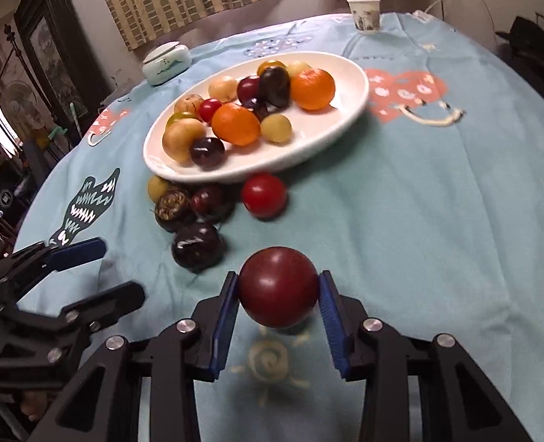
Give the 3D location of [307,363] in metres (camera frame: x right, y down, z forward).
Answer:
(0.018, 0.076, 0.117)

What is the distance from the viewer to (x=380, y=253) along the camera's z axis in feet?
0.462

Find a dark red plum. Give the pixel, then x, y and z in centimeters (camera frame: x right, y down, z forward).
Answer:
(279, 293), at (0.3, 2.9, 9.9)

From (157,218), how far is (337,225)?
143mm

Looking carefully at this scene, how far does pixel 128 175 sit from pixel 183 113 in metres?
0.112

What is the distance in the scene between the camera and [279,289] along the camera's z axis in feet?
0.325

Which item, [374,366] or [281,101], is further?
[281,101]

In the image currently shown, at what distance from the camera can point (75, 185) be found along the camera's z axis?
34.1 cm

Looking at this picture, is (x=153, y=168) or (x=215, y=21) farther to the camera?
(x=215, y=21)

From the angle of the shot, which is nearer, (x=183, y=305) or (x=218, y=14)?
(x=183, y=305)

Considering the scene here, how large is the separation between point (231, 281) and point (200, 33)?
4.561 feet

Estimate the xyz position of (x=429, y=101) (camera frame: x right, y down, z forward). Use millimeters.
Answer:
(174, -131, 213)

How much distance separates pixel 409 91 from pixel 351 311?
0.883ft

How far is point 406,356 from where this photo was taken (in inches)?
2.46

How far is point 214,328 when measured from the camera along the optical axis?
0.259 feet

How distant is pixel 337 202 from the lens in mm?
172

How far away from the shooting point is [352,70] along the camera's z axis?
230 millimetres

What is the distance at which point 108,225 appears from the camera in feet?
0.776
